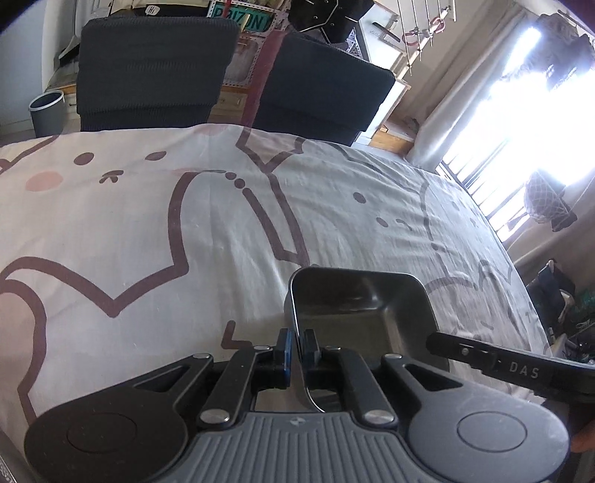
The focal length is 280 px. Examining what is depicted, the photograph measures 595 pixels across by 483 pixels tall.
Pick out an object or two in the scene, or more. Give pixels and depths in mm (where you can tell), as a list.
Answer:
- cartoon-print tablecloth (186, 230): 230 mm
- square metal bowl (357, 308): 239 mm
- bright window (521, 112)
- grey bin (47, 112)

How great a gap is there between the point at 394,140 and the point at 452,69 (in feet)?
3.671

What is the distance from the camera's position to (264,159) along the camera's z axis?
321 mm

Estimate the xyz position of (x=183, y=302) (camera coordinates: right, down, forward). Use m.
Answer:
(-0.085, 0.024, 0.197)

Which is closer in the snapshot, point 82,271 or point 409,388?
point 409,388

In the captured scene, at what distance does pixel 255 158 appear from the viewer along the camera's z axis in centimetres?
31.7

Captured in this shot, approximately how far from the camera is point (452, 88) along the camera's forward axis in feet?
6.319

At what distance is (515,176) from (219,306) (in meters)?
2.764

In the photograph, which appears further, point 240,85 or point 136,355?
point 240,85

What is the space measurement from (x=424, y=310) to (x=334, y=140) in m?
0.866

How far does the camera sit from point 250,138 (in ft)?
1.107

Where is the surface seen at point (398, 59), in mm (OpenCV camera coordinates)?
(779, -1616, 1550)

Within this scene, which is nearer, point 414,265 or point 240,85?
point 414,265

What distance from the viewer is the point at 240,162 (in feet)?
0.993

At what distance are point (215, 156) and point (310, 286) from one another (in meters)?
0.195

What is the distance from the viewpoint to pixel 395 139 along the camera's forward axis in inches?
90.47

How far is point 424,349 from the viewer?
0.208m

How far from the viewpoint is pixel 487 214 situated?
2.137 meters
